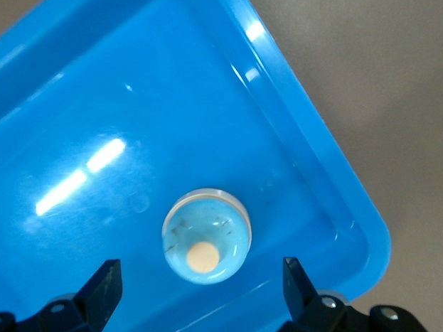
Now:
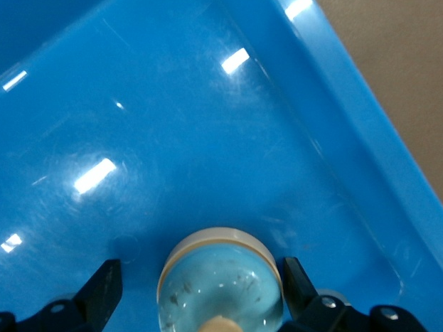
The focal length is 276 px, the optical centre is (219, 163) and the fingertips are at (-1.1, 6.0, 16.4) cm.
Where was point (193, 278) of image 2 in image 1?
[187, 218]
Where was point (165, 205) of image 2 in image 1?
[167, 172]
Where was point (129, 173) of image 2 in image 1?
[141, 148]
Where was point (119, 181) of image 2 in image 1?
[134, 153]
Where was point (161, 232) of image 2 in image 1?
[165, 191]
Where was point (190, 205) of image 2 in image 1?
[187, 172]
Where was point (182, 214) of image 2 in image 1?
[181, 178]
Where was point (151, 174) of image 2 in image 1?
[157, 149]
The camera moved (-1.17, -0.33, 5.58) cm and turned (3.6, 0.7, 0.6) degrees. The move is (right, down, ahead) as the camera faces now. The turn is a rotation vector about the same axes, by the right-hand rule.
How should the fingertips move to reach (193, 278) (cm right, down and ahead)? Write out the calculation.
Match in image 1: (187, 218)
Lens distortion: small
Corrected for the turn = (187, 218) rotated by (-3.6, -0.7, -0.6) degrees = (184, 237)
Disparity in y = 237 - 278 = -41 px
Pixels from centre = 237 - 163 = 74 px
Depth = (focal length × move down - pixels from centre × move ahead) / disparity = (276 × (-0.33) - 74 × 5.58) / (-41) = (-91.08 - 412.92) / (-41) = -504 / (-41) = 12.3 cm
Right of the camera = (x - centre x) × depth / focal length = (193 - 219) × 12.3 / 276 = -1.2 cm
Down from the camera = (y - centre y) × depth / focal length = (278 - 163) × 12.3 / 276 = 5.1 cm
Offset = (right, down, depth) - fingertips = (-1.2, 5.1, 12.3) - (-1.1, 6.0, 16.4) = (-0.1, -0.9, -4.1) cm
Between the fingers? maybe
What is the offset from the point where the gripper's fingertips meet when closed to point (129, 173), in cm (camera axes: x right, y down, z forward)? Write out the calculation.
Match in image 1: (141, 148)
Lens distortion: small
Corrected for the turn = (141, 148) rotated by (-3.6, -0.7, -0.6) degrees = (137, 166)
Disparity in x = 137 - 129 = 8 px, too small to triangulate
Depth ≈ 14.4 cm
Right of the camera = (x - centre x) × depth / focal length = (129 - 219) × 14.4 / 276 = -4.7 cm
Down from the camera = (y - centre y) × depth / focal length = (173 - 163) × 14.4 / 276 = 0.5 cm
Offset = (right, down, depth) - fingertips = (-4.7, 0.5, 14.4) - (-1.1, 6.0, 16.4) = (-3.6, -5.5, -2.0) cm
Between the fingers? no
